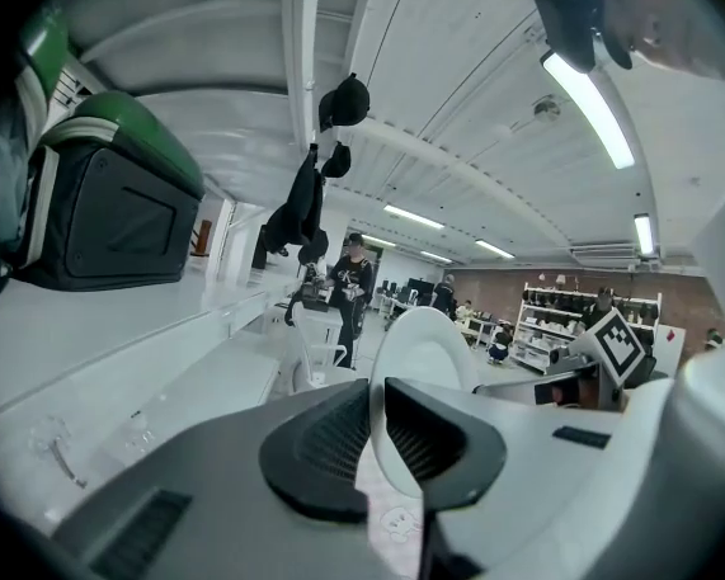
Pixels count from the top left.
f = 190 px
- Am I right that the surface at (400, 177) is closer to the camera than the plate located at (423, 350), or not?
A: Yes B: No
- B
- How far apart, point to point, are the surface at (427, 169) and the plate located at (423, 350)?
A: 4.60m B: 3.05m
- B
- what depth is the surface at (483, 260) at
A: 4.58m B: 9.45m C: 6.58m
- A
